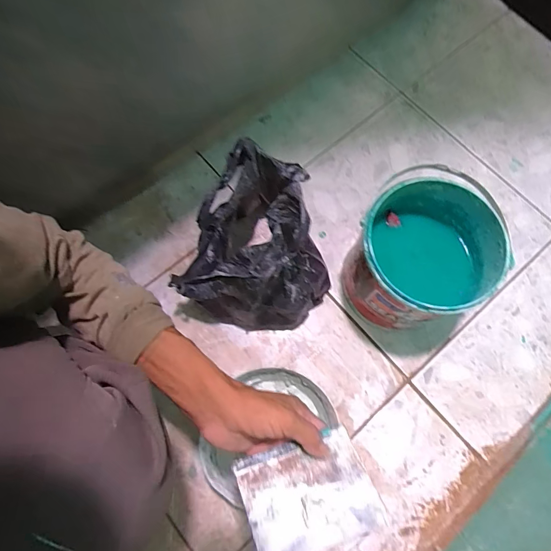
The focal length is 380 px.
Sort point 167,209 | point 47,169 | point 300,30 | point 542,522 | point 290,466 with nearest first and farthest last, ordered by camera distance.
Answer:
1. point 290,466
2. point 542,522
3. point 47,169
4. point 167,209
5. point 300,30

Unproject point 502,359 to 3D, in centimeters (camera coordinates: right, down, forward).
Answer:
(37.1, 13.8, 61.4)

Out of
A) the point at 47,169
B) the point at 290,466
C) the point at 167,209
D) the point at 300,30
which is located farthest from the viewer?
the point at 300,30

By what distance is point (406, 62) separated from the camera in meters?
0.781

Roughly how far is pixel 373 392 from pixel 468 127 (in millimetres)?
552

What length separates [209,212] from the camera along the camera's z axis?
0.505 metres

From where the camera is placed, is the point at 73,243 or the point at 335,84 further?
the point at 335,84

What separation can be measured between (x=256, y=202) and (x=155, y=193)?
241mm

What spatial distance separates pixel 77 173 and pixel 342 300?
475 millimetres

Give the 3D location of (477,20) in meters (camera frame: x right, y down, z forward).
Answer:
(0.434, -0.547, 0.807)

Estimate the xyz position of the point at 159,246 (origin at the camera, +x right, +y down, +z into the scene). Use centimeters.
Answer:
(-20.7, -5.2, 67.3)

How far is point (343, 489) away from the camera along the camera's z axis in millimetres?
346

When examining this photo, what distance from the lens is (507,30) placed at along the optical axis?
2.649 feet

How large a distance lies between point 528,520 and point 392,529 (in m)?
0.181

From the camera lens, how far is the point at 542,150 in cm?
72.3

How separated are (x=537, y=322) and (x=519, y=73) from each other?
20.97 inches

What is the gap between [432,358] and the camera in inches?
24.17

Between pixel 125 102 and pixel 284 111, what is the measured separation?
1.021ft

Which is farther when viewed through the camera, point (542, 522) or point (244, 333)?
point (244, 333)

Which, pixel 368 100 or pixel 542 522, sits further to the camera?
pixel 368 100

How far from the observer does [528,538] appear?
42.3cm

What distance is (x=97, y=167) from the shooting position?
59.9cm

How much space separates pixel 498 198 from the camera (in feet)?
2.291
